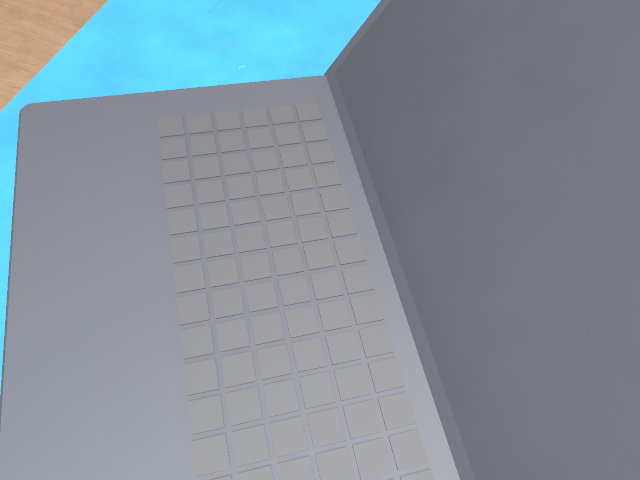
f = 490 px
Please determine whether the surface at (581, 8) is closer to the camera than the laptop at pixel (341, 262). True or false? true
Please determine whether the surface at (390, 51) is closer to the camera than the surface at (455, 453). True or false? false
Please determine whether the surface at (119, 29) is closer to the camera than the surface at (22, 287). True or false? false
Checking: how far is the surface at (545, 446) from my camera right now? 21.0cm
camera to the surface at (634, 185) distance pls 19.3cm
